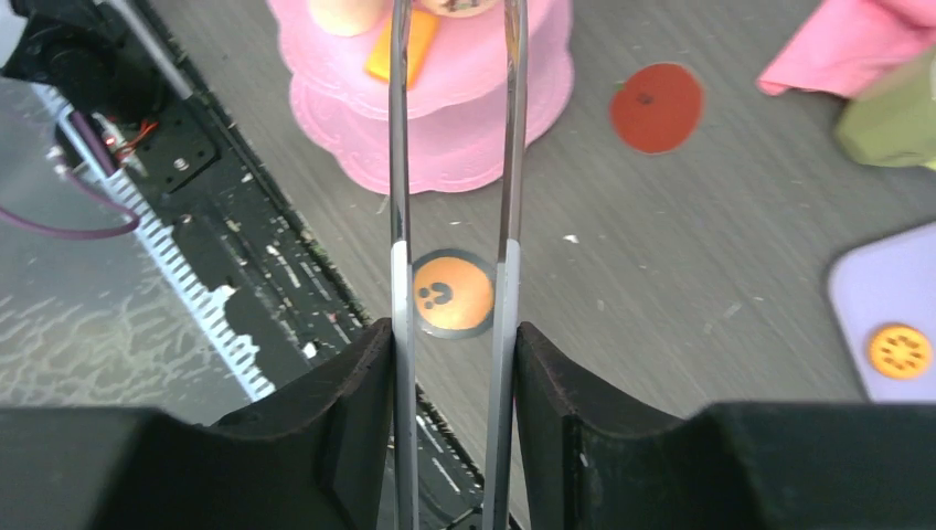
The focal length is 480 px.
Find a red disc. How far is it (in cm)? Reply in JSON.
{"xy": [658, 102], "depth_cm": 42.9}
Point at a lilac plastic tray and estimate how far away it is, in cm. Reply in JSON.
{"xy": [882, 278], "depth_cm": 40.4}
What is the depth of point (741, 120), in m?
0.423
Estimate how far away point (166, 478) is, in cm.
3.7
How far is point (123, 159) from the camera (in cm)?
46.8
